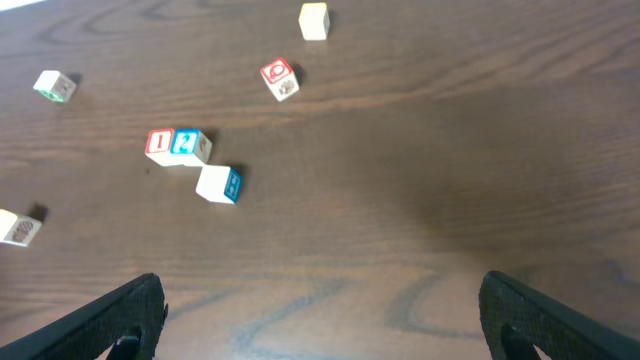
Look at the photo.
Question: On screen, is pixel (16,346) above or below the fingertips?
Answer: below

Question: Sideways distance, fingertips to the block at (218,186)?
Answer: 9.8 cm left

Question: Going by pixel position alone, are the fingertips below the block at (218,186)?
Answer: yes

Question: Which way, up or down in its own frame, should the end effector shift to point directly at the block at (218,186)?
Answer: down

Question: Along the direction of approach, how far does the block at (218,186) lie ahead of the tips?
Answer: 21.5 cm

